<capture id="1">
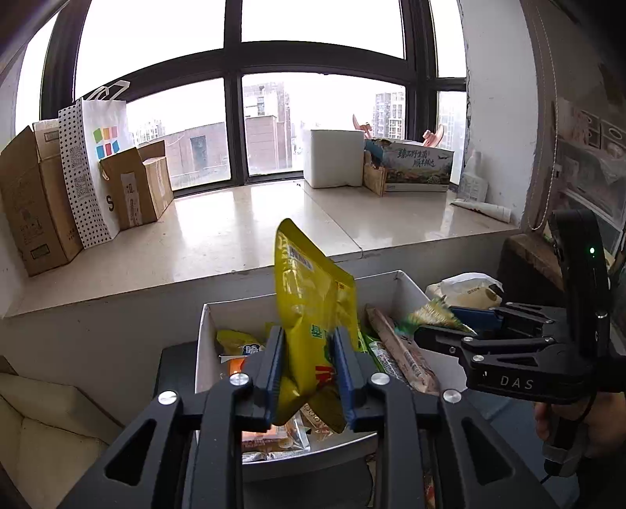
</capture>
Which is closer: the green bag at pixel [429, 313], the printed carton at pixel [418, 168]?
the green bag
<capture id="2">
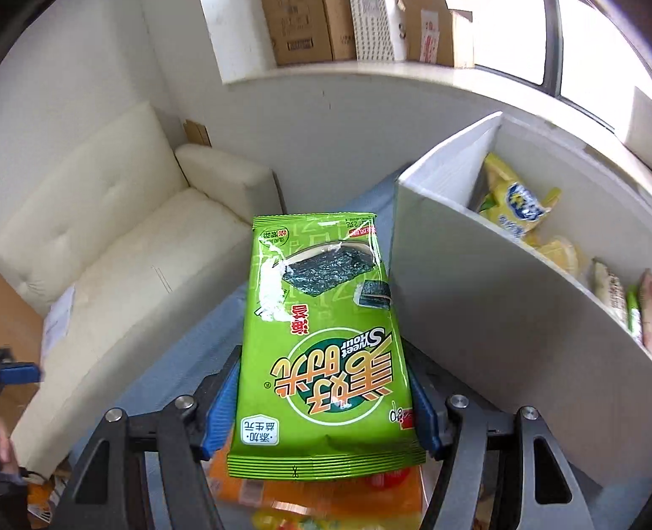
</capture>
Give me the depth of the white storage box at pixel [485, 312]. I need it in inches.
4.0 inches
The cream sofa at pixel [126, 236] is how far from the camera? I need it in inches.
31.7 inches
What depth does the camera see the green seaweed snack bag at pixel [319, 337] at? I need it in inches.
4.1 inches
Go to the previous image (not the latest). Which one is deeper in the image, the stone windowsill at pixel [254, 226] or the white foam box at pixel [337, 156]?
the white foam box
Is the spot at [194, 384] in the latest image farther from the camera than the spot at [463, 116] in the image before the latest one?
no
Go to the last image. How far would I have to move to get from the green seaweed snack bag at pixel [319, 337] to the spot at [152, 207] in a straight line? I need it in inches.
43.7 inches
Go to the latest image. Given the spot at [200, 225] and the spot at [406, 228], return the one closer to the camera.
the spot at [406, 228]
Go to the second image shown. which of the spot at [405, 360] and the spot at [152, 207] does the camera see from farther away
the spot at [152, 207]
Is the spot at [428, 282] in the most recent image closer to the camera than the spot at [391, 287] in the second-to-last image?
yes
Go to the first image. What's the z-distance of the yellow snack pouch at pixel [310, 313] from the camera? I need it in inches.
4.7 inches
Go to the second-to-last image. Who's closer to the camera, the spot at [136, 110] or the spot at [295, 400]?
the spot at [295, 400]
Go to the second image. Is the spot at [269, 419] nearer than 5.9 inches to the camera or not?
yes
